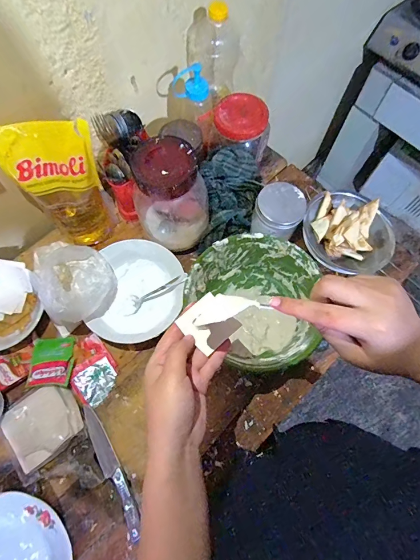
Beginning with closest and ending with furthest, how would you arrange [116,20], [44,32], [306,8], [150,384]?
[150,384] → [44,32] → [116,20] → [306,8]

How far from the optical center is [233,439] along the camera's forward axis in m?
0.545

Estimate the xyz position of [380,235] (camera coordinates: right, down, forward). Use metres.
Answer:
(0.326, -0.086, 0.628)

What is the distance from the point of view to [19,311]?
1.943ft

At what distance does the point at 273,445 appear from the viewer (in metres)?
0.553

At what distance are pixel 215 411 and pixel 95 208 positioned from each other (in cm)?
41.8

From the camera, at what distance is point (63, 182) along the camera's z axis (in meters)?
0.541

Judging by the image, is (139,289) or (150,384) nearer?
(150,384)

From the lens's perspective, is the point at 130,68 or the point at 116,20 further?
the point at 130,68

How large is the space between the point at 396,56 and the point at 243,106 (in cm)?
83.3

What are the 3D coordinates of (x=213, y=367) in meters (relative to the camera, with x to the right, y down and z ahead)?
(0.004, 0.093, 0.347)

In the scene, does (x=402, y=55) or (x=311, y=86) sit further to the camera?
(x=311, y=86)

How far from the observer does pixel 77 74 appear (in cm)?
53.0

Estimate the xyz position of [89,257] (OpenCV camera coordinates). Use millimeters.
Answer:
(-215, -40, 586)

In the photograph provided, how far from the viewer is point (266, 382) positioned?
0.575 meters

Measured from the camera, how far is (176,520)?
28.5 cm

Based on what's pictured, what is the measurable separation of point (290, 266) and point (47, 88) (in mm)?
498

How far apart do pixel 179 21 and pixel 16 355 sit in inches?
26.16

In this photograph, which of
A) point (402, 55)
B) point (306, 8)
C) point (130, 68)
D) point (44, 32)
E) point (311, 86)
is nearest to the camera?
point (44, 32)

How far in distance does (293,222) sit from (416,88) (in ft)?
2.950

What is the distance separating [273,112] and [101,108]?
1.165 meters

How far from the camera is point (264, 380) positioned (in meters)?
0.575

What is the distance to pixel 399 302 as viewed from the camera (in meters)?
0.264
